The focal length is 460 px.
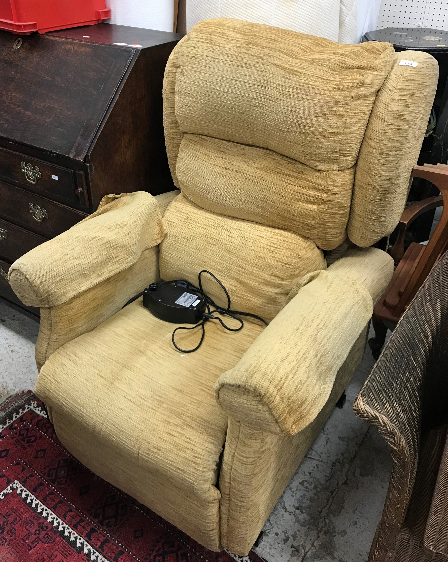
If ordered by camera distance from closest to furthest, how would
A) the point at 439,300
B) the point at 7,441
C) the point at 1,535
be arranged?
the point at 439,300
the point at 1,535
the point at 7,441

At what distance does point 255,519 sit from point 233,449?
0.68 ft

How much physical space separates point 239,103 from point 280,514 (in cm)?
103

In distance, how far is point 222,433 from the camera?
93 centimetres

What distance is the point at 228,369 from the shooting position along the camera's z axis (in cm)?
108

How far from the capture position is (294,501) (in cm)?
121

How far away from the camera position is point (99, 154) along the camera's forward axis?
4.03 feet

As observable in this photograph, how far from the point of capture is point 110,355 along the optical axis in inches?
42.9

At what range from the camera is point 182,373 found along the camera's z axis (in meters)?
1.05

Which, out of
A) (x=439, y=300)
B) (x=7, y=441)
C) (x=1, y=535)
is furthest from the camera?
(x=7, y=441)

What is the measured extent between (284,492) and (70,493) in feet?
1.86

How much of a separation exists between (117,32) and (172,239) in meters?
0.70

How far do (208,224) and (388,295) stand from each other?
0.55 m

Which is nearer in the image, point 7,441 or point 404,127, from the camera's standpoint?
point 404,127

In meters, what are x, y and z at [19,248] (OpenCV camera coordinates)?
(-0.69, -0.11, 1.55)

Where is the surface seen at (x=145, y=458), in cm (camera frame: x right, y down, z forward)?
(-16, 36, 92)

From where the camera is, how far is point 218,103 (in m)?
1.13

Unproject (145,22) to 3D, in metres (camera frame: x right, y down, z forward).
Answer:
(-0.27, -0.87, 1.55)

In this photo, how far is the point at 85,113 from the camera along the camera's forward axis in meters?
1.24

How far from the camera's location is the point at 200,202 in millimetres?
1290

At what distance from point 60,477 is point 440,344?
1.02m

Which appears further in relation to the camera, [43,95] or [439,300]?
[43,95]

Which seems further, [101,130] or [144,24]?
[144,24]
